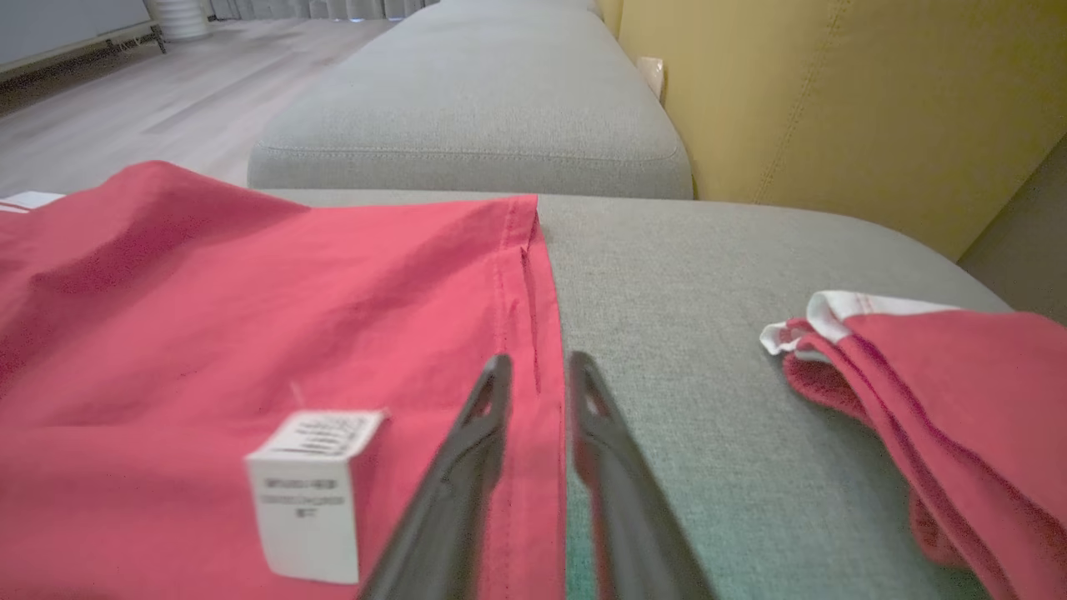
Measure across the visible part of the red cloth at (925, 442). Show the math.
Physical size ≈ 8.5 cm
Endpoints: (925, 314), (925, 552)
Apparent size = 552 − 314 = 238 px
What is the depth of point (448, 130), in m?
0.470
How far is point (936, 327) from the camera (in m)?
0.146
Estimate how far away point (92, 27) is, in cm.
178.2
